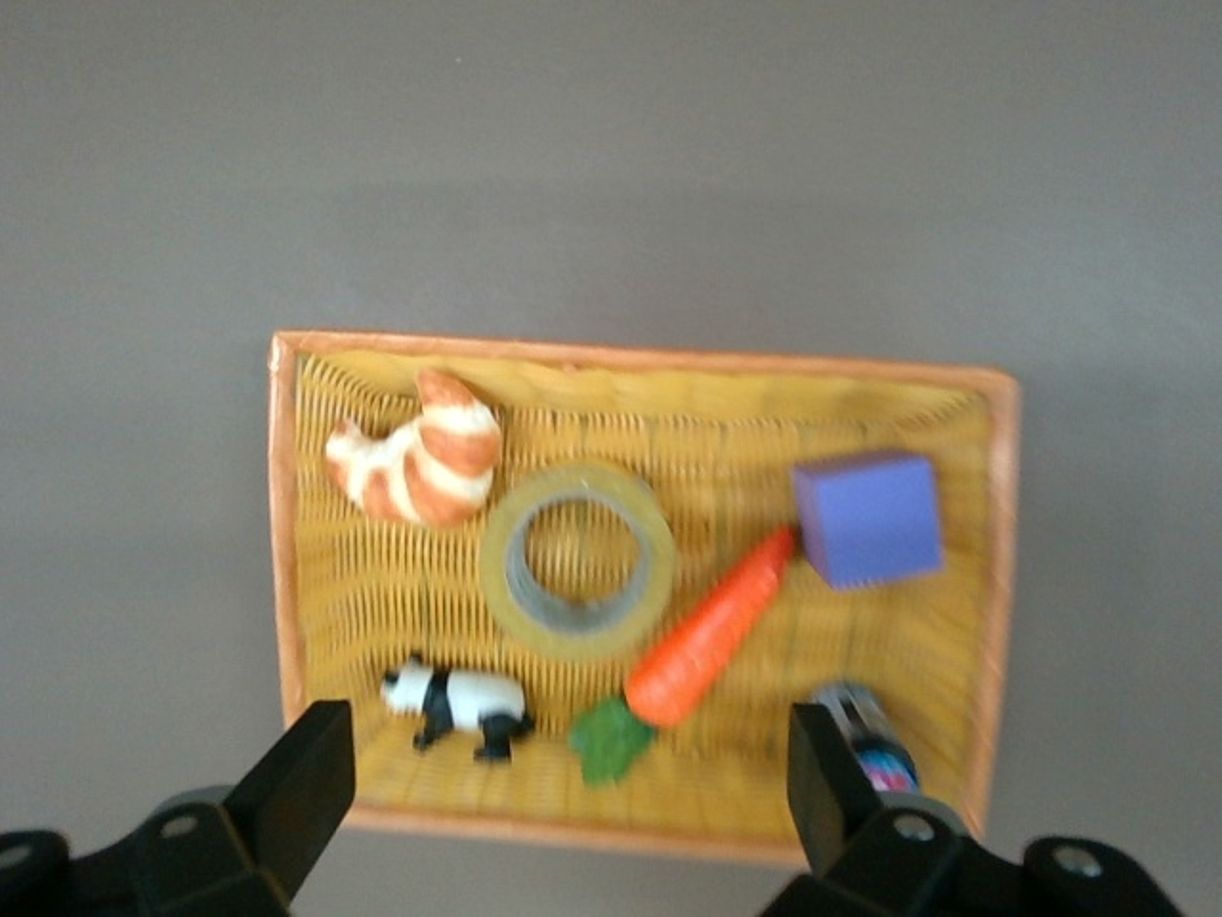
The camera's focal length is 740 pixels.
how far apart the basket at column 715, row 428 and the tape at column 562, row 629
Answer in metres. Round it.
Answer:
0.15
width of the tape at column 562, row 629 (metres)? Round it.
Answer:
0.11
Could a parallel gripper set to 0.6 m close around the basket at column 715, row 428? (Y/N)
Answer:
Y
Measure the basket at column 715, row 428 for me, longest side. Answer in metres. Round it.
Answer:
0.40
